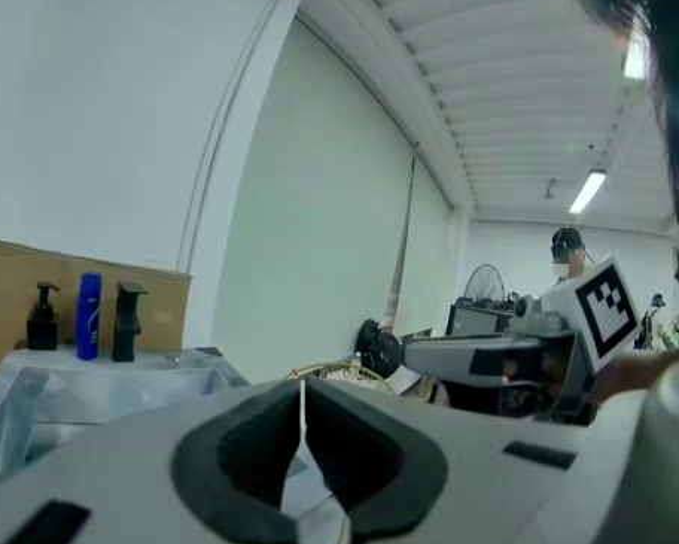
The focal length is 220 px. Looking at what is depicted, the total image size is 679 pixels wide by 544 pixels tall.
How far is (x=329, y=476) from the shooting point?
83 millimetres

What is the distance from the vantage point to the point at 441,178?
8.833 ft

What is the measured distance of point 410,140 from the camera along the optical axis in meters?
2.04

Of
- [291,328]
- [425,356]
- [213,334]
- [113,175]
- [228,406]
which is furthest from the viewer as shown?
[291,328]

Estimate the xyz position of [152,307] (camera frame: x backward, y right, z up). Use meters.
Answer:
(-0.435, -0.455, -0.091)

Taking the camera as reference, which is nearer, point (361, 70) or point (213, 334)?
point (213, 334)

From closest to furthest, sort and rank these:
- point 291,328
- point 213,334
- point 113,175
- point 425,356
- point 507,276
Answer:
point 425,356 → point 113,175 → point 213,334 → point 291,328 → point 507,276

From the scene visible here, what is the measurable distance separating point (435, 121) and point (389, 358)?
2208 mm

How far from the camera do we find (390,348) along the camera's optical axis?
68.63 inches

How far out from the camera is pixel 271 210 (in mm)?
918

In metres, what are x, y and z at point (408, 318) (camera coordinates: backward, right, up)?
(-2.459, 0.769, -0.506)

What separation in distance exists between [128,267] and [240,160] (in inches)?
17.18

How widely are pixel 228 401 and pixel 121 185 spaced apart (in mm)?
609

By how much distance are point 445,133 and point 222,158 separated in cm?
248.7

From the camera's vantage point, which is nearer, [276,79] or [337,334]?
[276,79]

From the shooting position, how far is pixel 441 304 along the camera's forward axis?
11.076ft

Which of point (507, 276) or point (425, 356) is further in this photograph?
point (507, 276)

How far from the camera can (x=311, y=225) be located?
3.702 ft

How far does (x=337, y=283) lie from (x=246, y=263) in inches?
24.70

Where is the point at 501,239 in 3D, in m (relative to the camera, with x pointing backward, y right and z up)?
(-3.627, 2.860, 0.560)

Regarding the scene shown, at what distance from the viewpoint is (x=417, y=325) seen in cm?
274.9

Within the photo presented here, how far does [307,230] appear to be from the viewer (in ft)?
3.62

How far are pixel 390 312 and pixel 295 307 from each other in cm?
123.9
